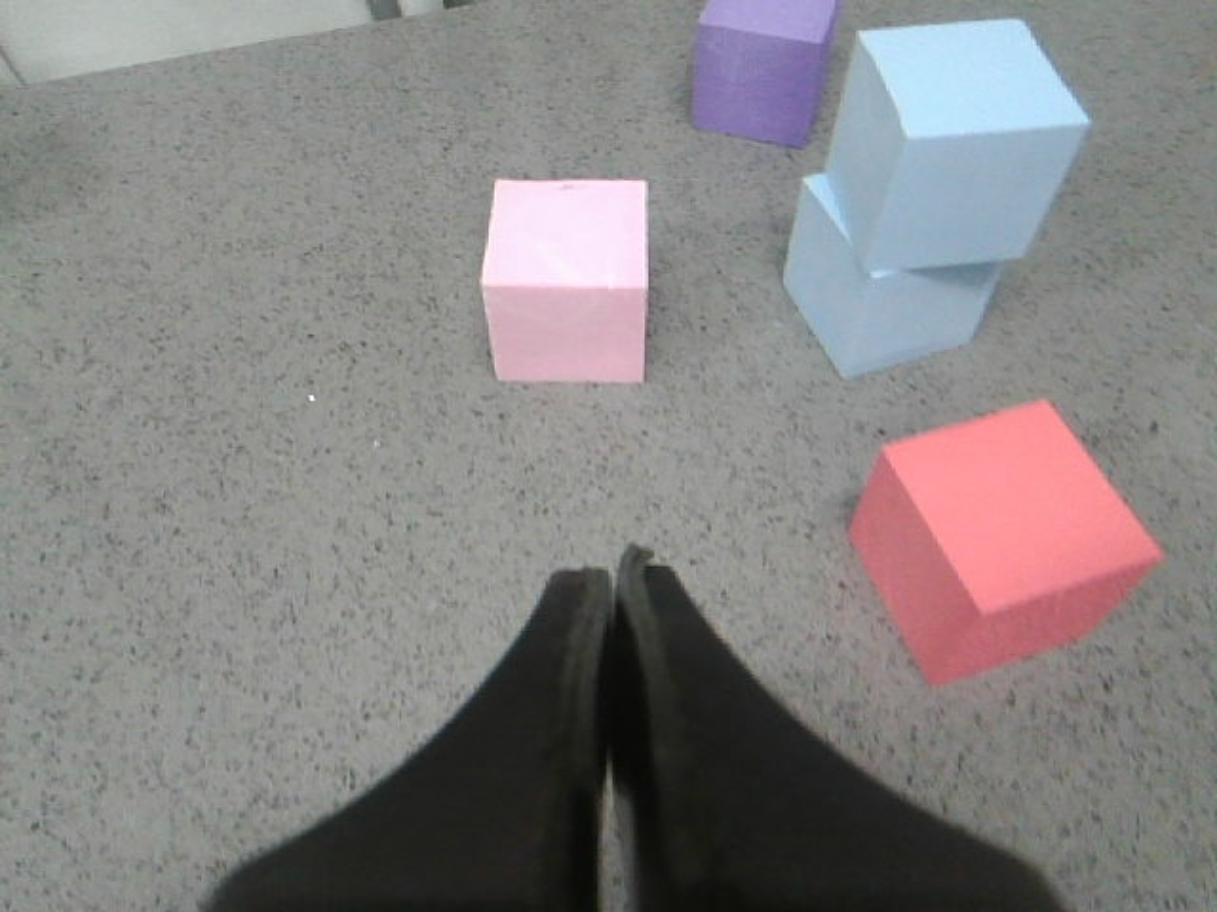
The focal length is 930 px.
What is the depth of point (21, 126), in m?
0.504
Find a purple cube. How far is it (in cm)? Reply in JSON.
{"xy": [763, 52], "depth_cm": 44.5}
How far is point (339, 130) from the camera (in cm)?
49.6
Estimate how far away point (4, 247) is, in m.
0.448
